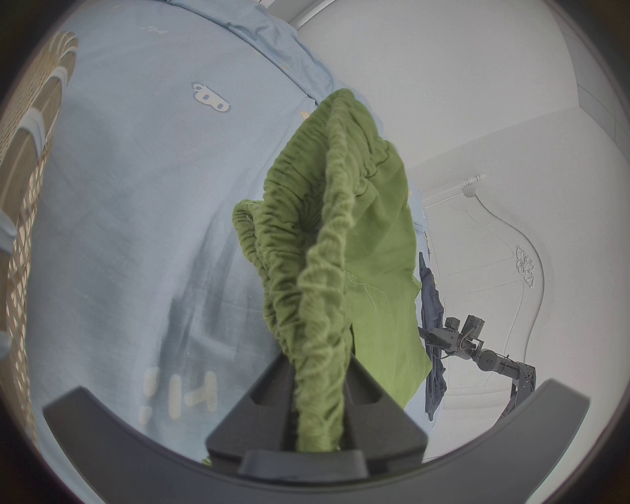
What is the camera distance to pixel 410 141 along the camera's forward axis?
1242 millimetres

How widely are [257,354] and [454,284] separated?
1100 mm

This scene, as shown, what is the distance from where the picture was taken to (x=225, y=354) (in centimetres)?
8.8

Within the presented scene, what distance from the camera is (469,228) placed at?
32.82 inches

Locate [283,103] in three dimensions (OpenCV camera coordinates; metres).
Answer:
(-0.050, -0.244, 0.221)

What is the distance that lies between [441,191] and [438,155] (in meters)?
0.567

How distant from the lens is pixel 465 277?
764 millimetres

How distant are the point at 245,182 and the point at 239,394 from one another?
0.529 feet

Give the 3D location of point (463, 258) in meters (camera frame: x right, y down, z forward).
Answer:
(0.883, 0.039, 0.811)

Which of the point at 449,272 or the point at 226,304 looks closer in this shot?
the point at 226,304

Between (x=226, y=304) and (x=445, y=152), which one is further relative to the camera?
(x=445, y=152)

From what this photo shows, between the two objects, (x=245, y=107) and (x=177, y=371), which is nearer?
(x=177, y=371)

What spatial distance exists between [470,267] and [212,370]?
3.845ft

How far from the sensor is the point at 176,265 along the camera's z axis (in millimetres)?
82

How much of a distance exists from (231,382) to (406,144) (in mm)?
1827

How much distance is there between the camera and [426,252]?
0.863 meters

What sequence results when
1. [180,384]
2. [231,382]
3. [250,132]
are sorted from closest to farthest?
1. [180,384]
2. [231,382]
3. [250,132]

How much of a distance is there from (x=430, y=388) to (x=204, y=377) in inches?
25.72

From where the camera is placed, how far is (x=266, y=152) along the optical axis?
164 mm

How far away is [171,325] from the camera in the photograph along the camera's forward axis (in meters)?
0.071

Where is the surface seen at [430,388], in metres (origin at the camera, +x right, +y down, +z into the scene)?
(0.377, 0.443, 0.390)

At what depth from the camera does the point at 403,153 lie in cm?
134.9

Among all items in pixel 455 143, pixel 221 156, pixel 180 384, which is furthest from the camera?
pixel 455 143
